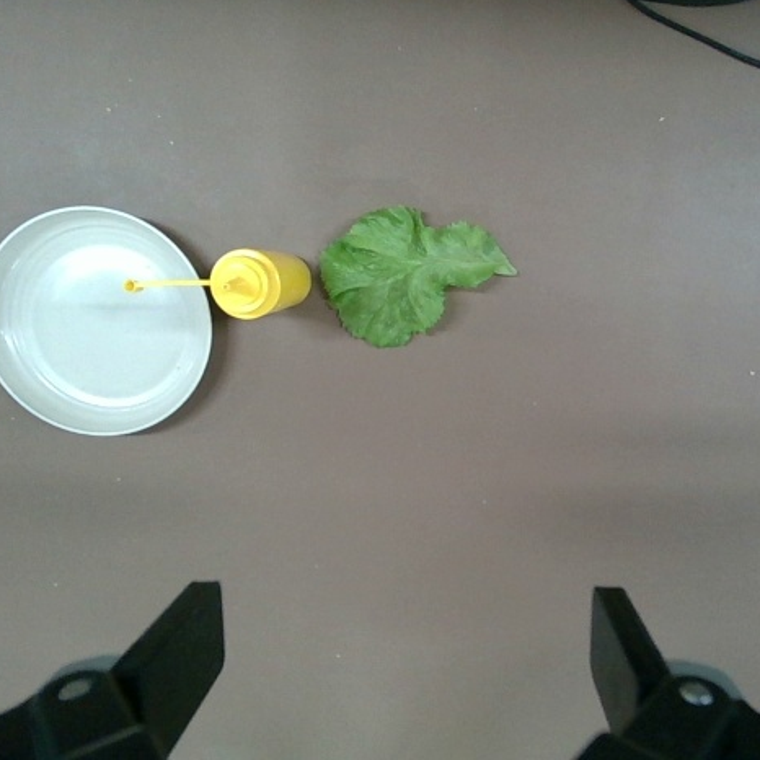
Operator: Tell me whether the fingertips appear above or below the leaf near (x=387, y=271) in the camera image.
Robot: In the camera image, the fingertips are below the leaf near (x=387, y=271).
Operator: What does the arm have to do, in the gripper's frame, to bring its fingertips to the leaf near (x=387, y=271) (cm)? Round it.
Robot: The leaf near (x=387, y=271) is 4 centimeters to the left, 10 centimeters up and 40 centimeters forward.
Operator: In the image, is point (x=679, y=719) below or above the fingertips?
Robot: In the image, point (x=679, y=719) is below the fingertips.
